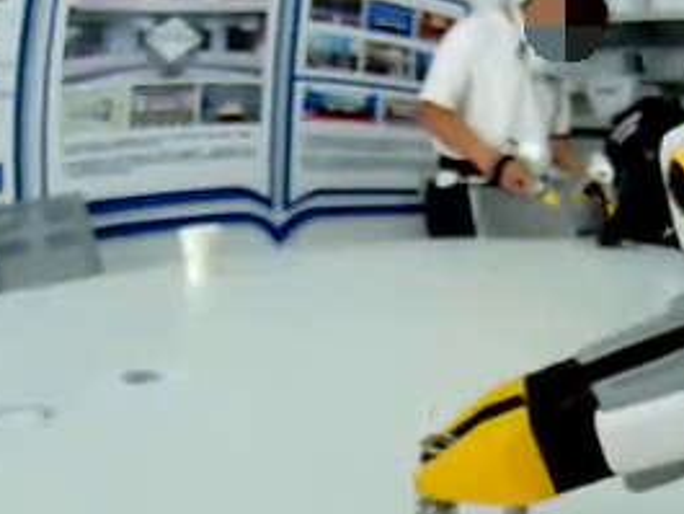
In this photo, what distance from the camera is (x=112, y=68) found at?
6.297ft

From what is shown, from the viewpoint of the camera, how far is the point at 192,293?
794 mm

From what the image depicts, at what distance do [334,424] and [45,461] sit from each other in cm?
21.1

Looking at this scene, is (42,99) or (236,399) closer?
(236,399)

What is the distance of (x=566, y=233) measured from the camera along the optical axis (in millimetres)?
1587

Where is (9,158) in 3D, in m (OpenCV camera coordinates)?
(-1.258, -0.435, 1.776)

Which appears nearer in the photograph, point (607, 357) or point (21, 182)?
point (607, 357)

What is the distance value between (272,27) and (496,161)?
4.238 feet

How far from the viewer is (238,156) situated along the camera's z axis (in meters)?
2.264

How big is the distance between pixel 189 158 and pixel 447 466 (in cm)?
215.1

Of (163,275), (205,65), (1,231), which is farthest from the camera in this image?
(205,65)

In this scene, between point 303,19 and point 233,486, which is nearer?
point 233,486

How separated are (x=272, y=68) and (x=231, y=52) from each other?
0.198m

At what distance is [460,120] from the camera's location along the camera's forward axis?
150.5cm

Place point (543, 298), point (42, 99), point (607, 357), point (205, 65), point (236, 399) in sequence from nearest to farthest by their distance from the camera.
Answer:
1. point (607, 357)
2. point (236, 399)
3. point (543, 298)
4. point (42, 99)
5. point (205, 65)

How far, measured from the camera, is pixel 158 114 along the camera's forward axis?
205.5 cm

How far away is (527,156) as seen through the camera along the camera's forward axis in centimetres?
149.3

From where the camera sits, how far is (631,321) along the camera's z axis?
64.9 centimetres

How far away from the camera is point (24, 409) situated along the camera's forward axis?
0.403 m

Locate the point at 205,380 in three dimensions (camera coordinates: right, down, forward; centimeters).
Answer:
(-12.0, 10.1, 45.6)

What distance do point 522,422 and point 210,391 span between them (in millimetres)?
330

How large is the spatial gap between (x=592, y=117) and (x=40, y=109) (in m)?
2.498

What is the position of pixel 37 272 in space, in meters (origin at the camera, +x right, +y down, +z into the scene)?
(-1.006, -0.006, 1.612)
